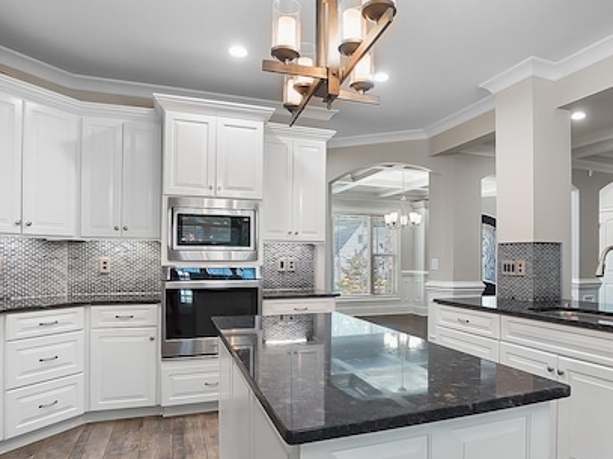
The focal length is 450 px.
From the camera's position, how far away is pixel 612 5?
245cm

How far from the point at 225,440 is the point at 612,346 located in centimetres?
191

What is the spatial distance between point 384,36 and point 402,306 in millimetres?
7296

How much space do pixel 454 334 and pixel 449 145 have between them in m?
2.22

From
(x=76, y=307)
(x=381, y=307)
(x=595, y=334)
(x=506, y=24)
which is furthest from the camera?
(x=381, y=307)

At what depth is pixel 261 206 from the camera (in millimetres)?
3846

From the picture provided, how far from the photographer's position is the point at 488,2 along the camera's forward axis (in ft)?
8.25

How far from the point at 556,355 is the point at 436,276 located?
275 cm

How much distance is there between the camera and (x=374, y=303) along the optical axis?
9.40 m

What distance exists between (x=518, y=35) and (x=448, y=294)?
280 centimetres

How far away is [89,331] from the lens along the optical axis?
11.5 feet

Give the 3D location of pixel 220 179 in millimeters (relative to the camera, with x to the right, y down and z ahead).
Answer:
(-657, -381, 3731)

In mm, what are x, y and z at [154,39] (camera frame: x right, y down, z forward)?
(-967, -1224, 3187)

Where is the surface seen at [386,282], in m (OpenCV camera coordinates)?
(1.77, 1.16, 9.70)

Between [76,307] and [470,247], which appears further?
[470,247]

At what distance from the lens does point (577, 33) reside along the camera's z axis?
2776 mm

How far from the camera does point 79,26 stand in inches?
121

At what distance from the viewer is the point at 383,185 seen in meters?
8.58

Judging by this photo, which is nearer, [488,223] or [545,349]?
[545,349]

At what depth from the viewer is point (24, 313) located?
10.4ft

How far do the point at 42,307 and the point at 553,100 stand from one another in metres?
3.85

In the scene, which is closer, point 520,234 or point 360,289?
point 520,234

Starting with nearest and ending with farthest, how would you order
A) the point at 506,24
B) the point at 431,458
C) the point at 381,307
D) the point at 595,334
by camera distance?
the point at 431,458, the point at 595,334, the point at 506,24, the point at 381,307
